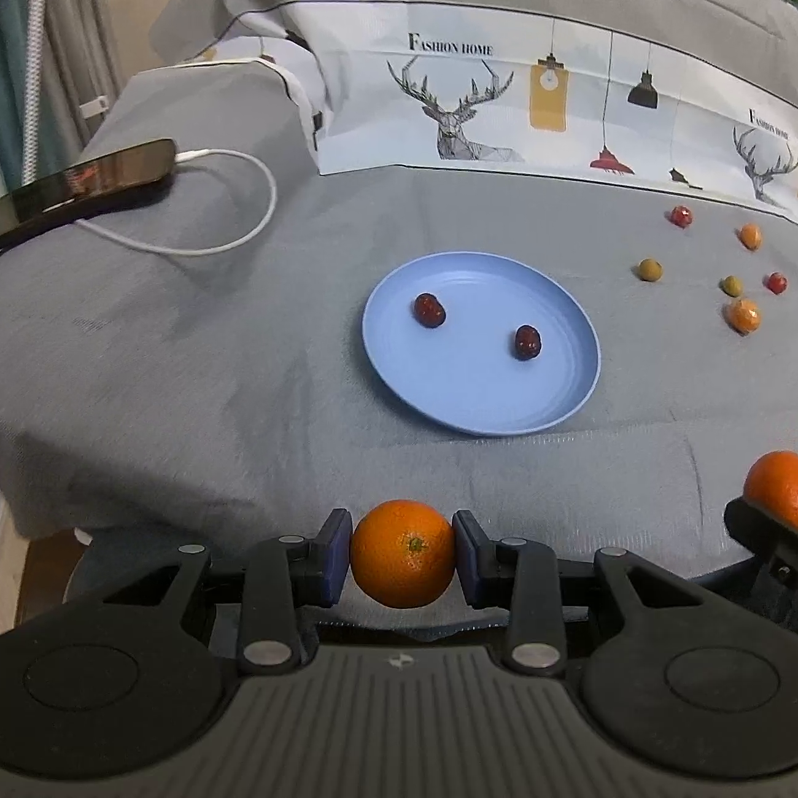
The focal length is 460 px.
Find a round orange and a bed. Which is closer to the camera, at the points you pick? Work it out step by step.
Round orange: pixel (403, 553), depth ≈ 12.3 cm
Bed: pixel (173, 369), depth ≈ 22.4 cm
Depths: 12.3 < 22.4
Closer: round orange
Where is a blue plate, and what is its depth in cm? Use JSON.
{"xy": [566, 393], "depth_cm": 35.4}
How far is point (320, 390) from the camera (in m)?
0.346
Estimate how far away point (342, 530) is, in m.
0.124
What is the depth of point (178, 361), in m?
0.229
